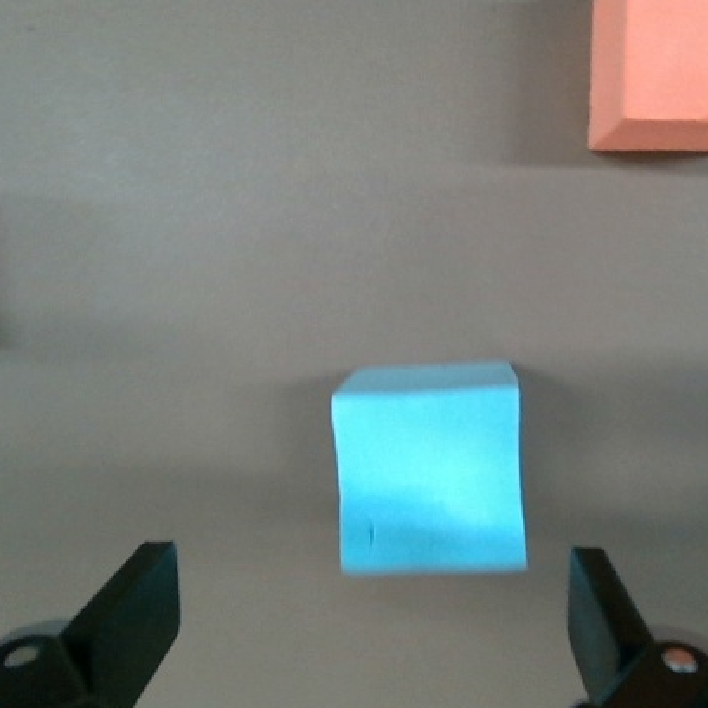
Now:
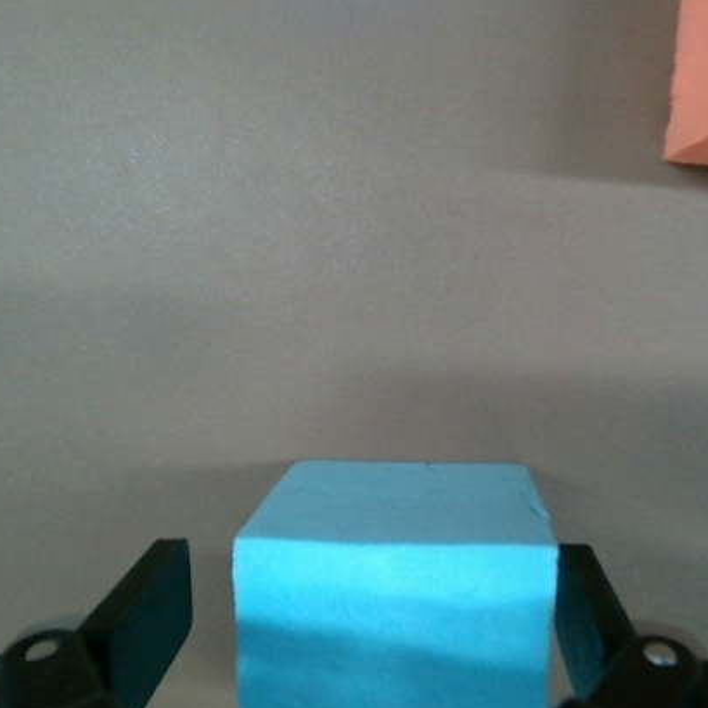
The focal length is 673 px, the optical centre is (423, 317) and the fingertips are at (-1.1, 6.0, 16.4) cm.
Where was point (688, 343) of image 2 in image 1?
[614, 272]
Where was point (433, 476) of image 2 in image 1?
[448, 369]
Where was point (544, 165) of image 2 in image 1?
[508, 158]
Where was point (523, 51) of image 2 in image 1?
[488, 82]
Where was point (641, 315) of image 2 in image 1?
[581, 255]
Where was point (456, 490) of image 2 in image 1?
[462, 374]
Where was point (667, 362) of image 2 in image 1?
[600, 285]
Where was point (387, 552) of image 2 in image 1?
[421, 400]
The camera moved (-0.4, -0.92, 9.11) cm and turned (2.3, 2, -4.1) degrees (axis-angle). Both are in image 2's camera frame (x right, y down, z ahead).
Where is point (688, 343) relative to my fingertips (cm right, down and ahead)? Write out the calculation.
Same point in image 1: (614, 272)
Lens distortion: small
With the camera's turn undone = (614, 272) rotated by (-2.3, -2, 4.1) degrees = (590, 312)
Disparity in x = 590 - 688 = -98 px
Pixels from centre = 590 - 423 = 167 px
Depth = (focal length * move right - pixels from centre * move ahead) / disparity = (673 * (-0.4) - 167 * 9.11) / (-98) = (-269.2 - 1521.37) / (-98) = -1790.57 / (-98) = 18.3 cm
Right of the camera = (x - centre x) * depth / focal length = (688 - 423) * 18.3 / 673 = 7.2 cm
Down from the camera = (y - centre y) * depth / focal length = (343 - 317) * 18.3 / 673 = 0.7 cm
Offset = (right, down, depth) - fingertips = (7.2, 0.7, 18.3) - (-1.1, 6.0, 16.4) = (8.3, -5.3, 1.9) cm
Is that point where the fingertips would close? no
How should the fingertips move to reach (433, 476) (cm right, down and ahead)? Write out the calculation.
Same point in image 1: (448, 369)
Lens distortion: small
With the camera's turn undone = (448, 369) rotated by (-2.3, -2, 4.1) degrees = (420, 397)
Disparity in y = 397 - 476 = -79 px
Pixels from centre = 397 - 317 = 80 px
Depth = (focal length * move down - pixels from centre * move ahead) / disparity = (673 * (-0.92) - 80 * 9.11) / (-79) = (-619.16 - 728.8) / (-79) = -1347.96 / (-79) = 17.1 cm
Right of the camera = (x - centre x) * depth / focal length = (433 - 423) * 17.1 / 673 = 0.3 cm
Down from the camera = (y - centre y) * depth / focal length = (476 - 317) * 17.1 / 673 = 4.0 cm
Offset = (right, down, depth) - fingertips = (0.3, 4.0, 17.1) - (-1.1, 6.0, 16.4) = (1.4, -2.0, 0.7) cm
Is that point where the fingertips would close? no
